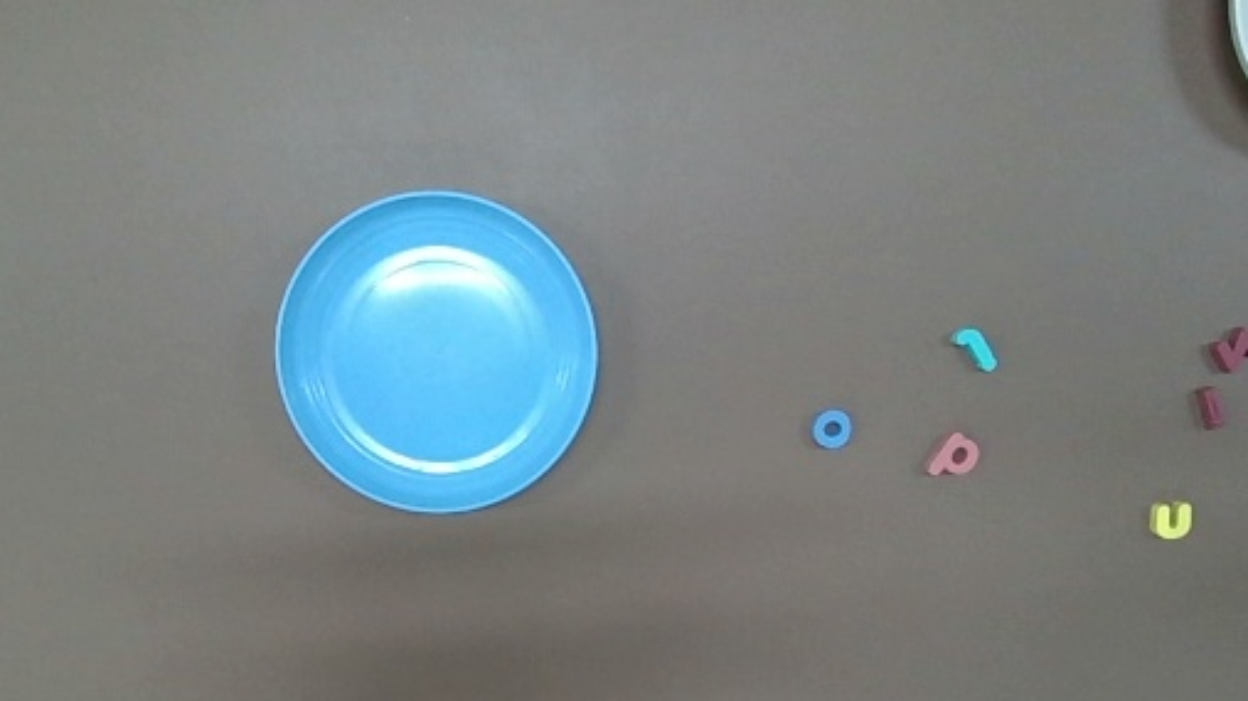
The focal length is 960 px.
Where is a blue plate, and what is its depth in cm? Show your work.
Location: (439, 350)
Endpoints: (276, 352), (596, 352)
Apparent size = 596 − 276 = 320 px
Real size ≈ 19.7 cm
Distance from the camera = focal length × real size ÷ apparent size = 960 × 19.7 ÷ 320 = 59.1 cm
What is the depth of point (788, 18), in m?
0.58
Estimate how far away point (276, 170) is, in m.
0.59
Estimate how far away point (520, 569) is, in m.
0.64
